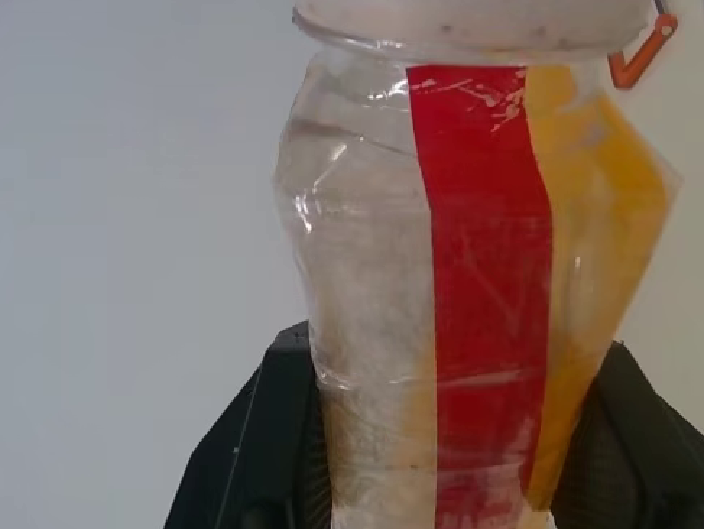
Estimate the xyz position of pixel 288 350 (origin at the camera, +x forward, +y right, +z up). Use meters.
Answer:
(0.076, -0.008, -0.011)

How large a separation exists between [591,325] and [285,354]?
0.125ft

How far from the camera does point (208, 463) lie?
0.06 metres

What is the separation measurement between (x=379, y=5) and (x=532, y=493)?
0.06 meters

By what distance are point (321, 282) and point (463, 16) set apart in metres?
0.03

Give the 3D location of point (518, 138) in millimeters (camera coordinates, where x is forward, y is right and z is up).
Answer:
(62, 18, 14)

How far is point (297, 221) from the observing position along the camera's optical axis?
64mm

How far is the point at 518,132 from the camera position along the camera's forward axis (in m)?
0.06

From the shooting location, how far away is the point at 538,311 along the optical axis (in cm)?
6.0

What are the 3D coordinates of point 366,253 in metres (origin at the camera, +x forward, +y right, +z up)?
(0.061, 0.002, 0.001)

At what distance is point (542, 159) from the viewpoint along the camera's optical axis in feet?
0.20

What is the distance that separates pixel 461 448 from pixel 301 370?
0.072ft

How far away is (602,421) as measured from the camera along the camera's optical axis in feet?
0.21

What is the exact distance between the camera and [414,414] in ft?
0.22

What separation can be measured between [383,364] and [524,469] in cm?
2.4

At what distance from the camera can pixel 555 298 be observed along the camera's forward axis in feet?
0.20

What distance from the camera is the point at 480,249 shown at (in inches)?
2.28
